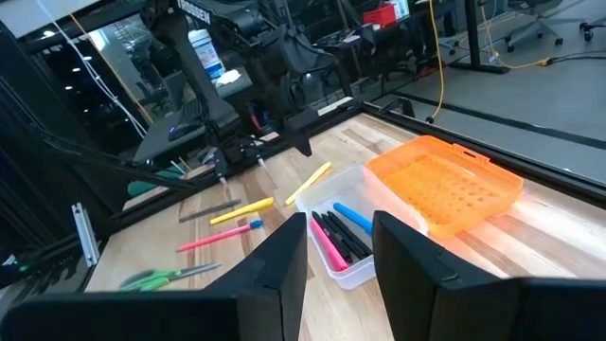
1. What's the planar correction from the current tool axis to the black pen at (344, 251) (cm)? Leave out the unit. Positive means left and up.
-3.6, -19.2
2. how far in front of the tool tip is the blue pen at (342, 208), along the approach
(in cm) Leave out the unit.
33.3
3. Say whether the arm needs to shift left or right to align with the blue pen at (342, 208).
right
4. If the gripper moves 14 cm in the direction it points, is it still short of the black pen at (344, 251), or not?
yes
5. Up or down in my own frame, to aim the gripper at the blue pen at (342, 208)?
down
